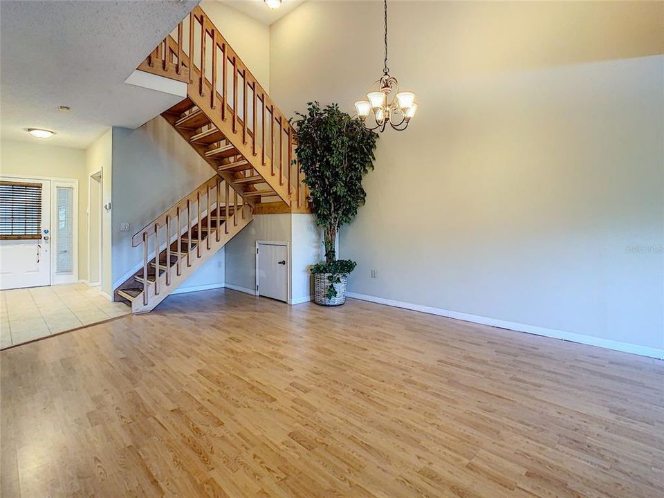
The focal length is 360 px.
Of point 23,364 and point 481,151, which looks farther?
point 481,151

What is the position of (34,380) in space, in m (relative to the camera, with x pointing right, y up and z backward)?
(-2.39, -1.05, -2.85)

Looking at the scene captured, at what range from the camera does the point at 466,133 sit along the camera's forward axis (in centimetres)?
451

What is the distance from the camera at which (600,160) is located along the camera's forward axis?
3.58m

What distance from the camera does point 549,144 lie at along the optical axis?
388 cm

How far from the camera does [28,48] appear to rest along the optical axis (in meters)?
2.92

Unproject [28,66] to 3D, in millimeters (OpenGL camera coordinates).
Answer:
(-2792, 1678, -3270)

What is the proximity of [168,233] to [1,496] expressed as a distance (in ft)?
12.3

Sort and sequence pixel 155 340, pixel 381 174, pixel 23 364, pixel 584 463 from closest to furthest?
pixel 584 463
pixel 23 364
pixel 155 340
pixel 381 174

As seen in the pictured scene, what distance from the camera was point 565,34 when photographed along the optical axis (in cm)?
373

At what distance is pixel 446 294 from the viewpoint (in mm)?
4815

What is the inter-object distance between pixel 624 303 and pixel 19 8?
5520 mm

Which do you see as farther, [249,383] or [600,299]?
[600,299]

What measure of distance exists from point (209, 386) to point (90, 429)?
0.79 metres

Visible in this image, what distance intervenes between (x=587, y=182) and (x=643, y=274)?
1.02 metres

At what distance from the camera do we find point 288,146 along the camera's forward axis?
5.27 metres

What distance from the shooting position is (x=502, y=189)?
167 inches

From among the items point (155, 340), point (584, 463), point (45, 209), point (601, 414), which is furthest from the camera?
point (45, 209)

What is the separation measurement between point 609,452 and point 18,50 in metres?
5.10

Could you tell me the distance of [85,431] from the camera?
2.14 meters

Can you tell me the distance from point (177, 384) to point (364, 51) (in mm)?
5300

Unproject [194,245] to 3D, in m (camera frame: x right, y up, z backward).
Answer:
(-2.16, 0.06, -5.59)

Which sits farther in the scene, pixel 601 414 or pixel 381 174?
pixel 381 174
